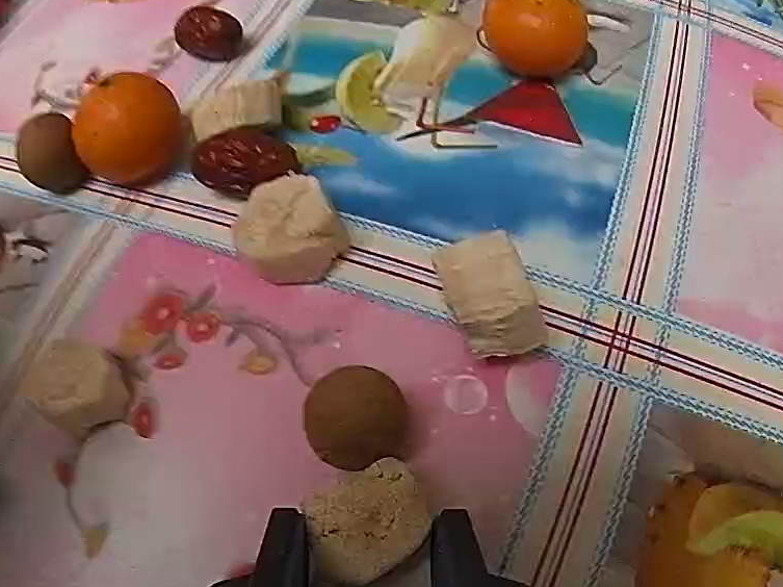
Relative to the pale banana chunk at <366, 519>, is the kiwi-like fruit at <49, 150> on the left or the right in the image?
left
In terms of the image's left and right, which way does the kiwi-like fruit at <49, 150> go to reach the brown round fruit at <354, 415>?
right
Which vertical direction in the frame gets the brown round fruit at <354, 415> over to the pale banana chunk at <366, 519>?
down
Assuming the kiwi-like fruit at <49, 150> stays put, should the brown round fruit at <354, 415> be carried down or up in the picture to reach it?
up
